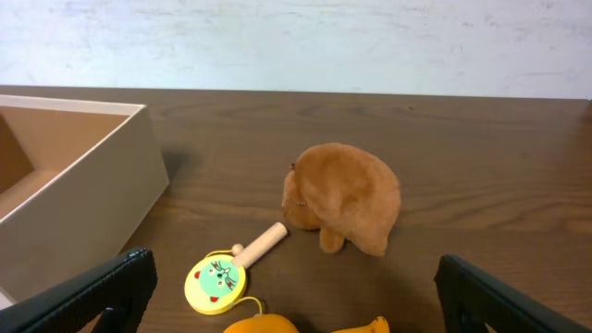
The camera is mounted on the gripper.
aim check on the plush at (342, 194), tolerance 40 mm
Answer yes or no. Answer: no
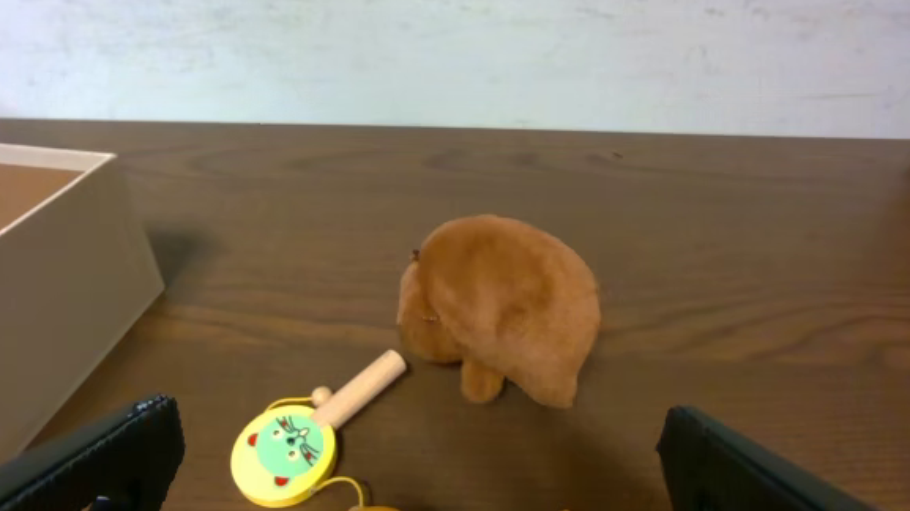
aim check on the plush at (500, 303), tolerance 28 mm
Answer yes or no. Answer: no
